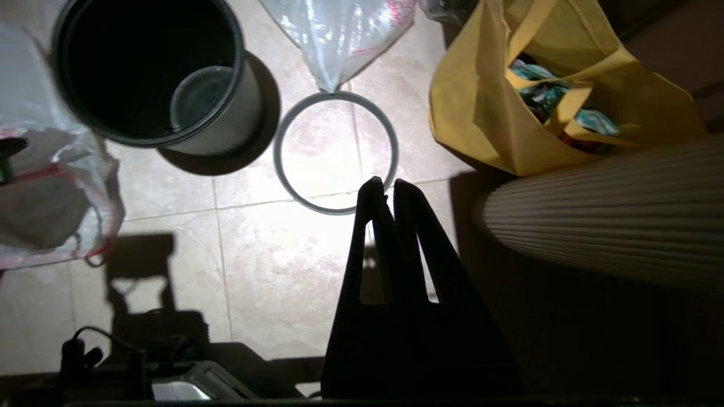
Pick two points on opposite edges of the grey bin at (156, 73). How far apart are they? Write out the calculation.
Actual size ≈ 26.6 cm
Edge pixels: (55, 73), (242, 73)
Size in the image = 242 - 55 = 187 px
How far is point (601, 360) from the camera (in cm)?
72.5
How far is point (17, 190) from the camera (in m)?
0.674
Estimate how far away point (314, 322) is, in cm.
72.3
